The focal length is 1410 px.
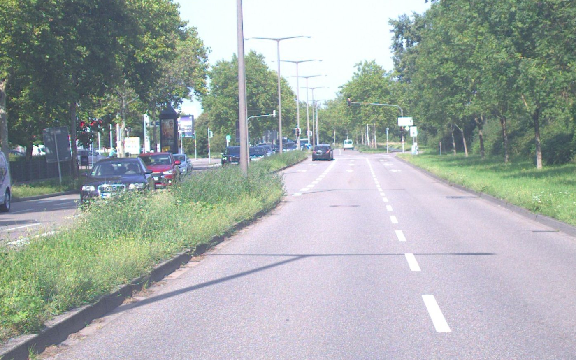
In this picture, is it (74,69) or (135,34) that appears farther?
(74,69)

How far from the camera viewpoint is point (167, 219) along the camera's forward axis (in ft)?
71.4

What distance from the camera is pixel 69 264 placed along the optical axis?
1468 centimetres

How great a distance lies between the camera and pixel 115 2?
61.4 meters

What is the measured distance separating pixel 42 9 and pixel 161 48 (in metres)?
18.5

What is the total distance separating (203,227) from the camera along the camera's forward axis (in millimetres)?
20226

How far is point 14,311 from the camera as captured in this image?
10.6 meters

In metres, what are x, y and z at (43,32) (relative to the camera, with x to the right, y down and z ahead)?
(-9.80, -5.86, 56.73)

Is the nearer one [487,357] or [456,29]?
[487,357]

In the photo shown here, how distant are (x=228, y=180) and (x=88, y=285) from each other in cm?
1805

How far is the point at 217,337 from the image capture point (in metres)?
11.6

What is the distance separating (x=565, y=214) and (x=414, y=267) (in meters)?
10.6

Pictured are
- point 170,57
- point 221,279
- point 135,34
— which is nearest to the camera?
point 221,279

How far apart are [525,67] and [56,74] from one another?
2610cm

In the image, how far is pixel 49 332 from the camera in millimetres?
10537

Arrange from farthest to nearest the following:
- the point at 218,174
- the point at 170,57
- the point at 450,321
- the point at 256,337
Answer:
the point at 170,57 > the point at 218,174 > the point at 450,321 > the point at 256,337

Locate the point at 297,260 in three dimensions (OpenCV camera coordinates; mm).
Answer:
(130, 1120, 19756)

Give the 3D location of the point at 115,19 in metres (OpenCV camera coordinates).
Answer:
(-7.47, -6.91, 61.40)

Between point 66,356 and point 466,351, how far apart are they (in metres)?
3.00

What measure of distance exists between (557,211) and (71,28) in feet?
114

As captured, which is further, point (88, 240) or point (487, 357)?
point (88, 240)

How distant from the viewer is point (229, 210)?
25.3 meters

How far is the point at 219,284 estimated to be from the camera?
16048 millimetres
